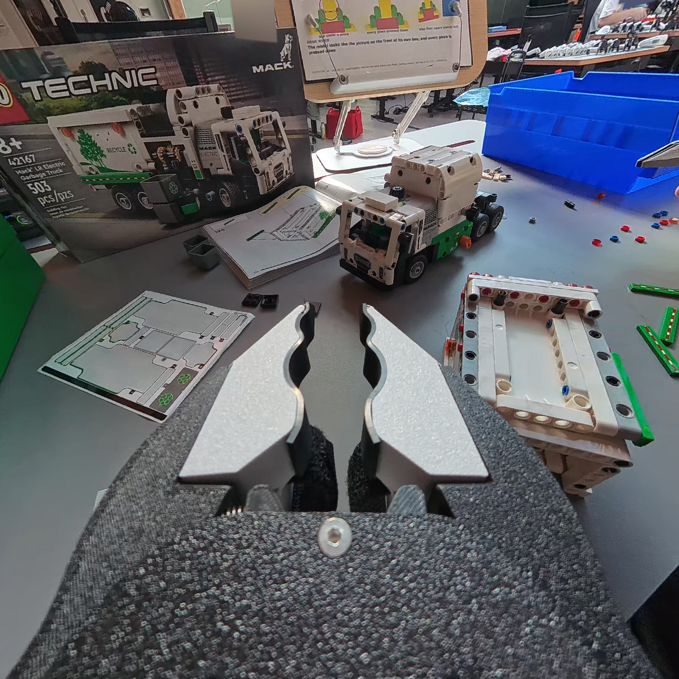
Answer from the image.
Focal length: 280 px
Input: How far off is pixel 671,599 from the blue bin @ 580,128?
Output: 0.538 meters
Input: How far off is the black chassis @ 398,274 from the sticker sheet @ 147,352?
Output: 0.236 meters
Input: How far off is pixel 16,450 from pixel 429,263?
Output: 0.377 meters
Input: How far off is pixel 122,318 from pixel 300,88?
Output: 0.376 meters
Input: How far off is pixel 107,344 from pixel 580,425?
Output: 0.349 meters
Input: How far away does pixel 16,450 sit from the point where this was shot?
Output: 0.194 meters
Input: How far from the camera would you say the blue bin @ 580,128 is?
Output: 0.406 meters
